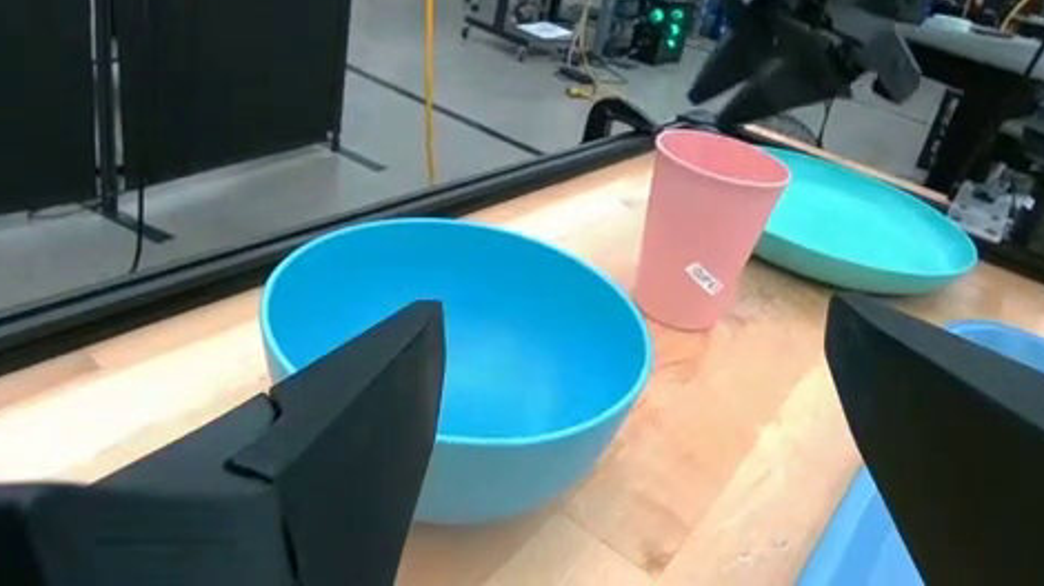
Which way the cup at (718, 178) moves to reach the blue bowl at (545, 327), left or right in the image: left.
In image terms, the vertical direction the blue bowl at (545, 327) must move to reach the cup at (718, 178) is up.
